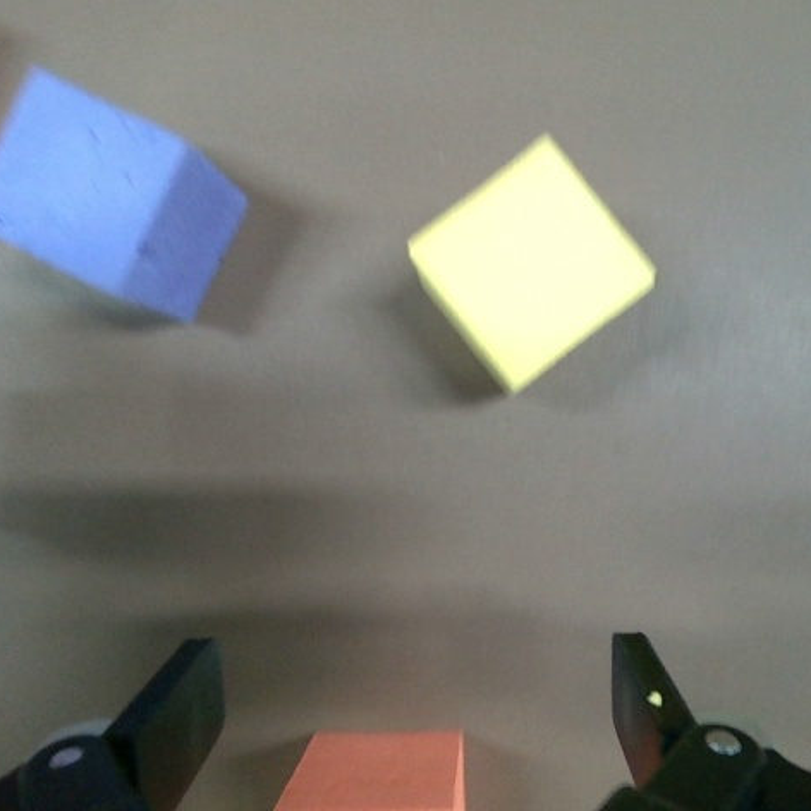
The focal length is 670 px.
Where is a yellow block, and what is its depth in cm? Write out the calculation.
Location: (530, 265)
Opposite edges: (454, 323), (605, 206)
Size in the image = √((605 - 454)² + (323 - 206)²) = 191 px
Physical size ≈ 6.2 cm
Distance = focal length × physical size / size in the image = 670 × 6.2 / 191 = 21.7 cm
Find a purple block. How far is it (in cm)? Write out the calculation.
Location: (90, 188)
Opposite edges: (73, 275), (147, 120)
Size in the image = √((147 - 73)² + (275 - 120)²) = 172 px
Physical size ≈ 5.8 cm
Distance = focal length × physical size / size in the image = 670 × 5.8 / 172 = 22.6 cm
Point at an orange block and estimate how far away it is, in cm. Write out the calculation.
Location: (349, 772)
Opposite edges: (296, 771), (463, 771)
Size in the image = 463 - 296 = 167 px
Physical size ≈ 6.1 cm
Distance = focal length × physical size / size in the image = 670 × 6.1 / 167 = 24.5 cm
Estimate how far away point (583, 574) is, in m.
0.275
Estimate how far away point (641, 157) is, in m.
0.279
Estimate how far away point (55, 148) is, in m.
0.226
